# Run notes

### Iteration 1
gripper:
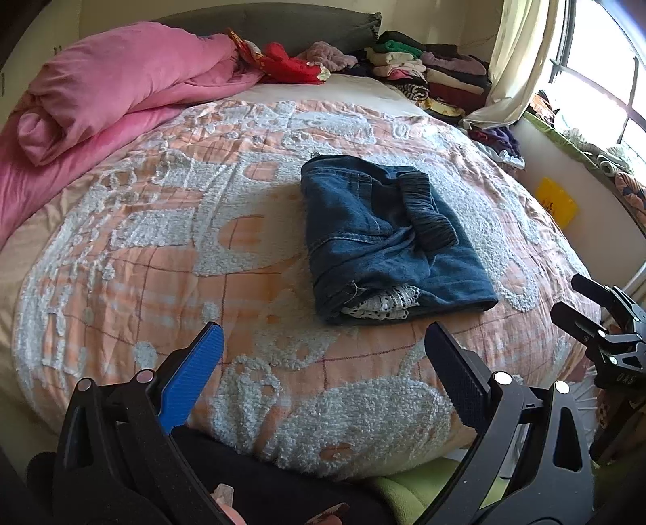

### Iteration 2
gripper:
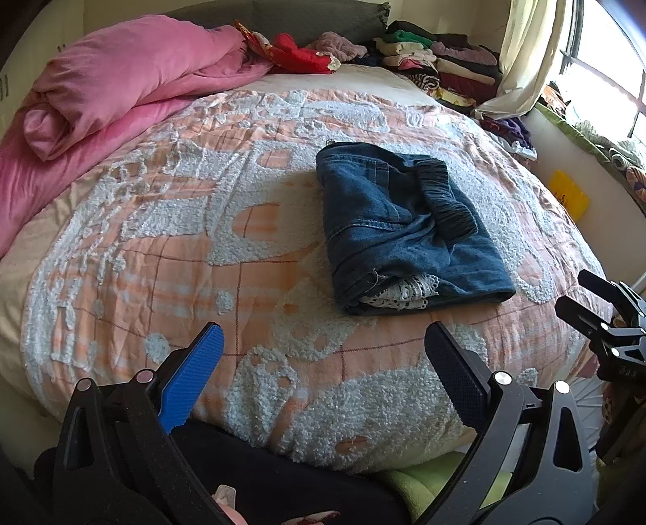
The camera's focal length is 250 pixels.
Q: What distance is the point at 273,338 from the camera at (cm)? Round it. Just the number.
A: 17
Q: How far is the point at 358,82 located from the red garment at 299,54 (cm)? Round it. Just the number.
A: 28
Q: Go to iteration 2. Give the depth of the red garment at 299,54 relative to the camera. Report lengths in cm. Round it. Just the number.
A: 77
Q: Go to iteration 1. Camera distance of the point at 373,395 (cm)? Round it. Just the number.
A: 17
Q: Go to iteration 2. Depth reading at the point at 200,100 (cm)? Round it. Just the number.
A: 50
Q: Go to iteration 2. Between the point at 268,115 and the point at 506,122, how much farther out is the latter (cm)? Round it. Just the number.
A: 67
